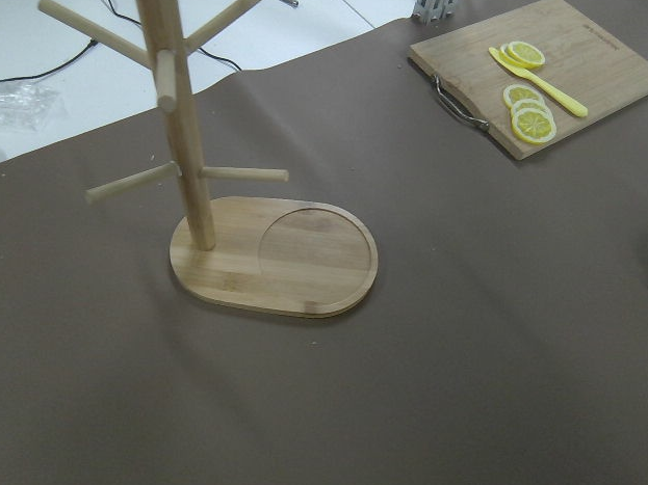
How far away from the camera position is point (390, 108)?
25.94 inches

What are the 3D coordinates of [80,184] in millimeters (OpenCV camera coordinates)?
(-275, -66, 547)

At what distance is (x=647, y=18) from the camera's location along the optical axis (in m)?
0.85

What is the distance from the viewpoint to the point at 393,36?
74.4 centimetres

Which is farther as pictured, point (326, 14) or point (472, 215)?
point (326, 14)

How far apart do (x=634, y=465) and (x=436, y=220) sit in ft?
0.99

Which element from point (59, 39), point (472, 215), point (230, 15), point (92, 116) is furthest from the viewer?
point (59, 39)

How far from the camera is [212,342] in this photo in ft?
1.51

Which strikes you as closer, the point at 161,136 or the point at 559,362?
the point at 559,362

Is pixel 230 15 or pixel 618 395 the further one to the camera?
pixel 618 395

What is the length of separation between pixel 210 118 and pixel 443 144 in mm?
302

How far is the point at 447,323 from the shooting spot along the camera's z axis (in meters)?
0.49

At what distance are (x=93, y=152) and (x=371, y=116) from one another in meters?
0.35

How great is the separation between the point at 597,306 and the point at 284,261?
340 mm

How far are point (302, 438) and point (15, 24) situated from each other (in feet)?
2.85

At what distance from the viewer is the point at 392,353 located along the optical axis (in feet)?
1.54

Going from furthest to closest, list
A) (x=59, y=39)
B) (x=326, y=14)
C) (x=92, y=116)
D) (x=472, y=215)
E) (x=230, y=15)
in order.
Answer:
(x=326, y=14) → (x=59, y=39) → (x=92, y=116) → (x=472, y=215) → (x=230, y=15)

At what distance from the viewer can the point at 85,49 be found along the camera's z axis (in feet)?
2.70

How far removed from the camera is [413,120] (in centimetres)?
65.0

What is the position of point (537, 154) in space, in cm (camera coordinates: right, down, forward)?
(28.0, -11.6, 63.8)

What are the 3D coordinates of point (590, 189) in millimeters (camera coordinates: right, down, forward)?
(336, -67, 612)

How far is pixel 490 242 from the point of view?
554mm

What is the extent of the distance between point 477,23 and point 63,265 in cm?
67.9
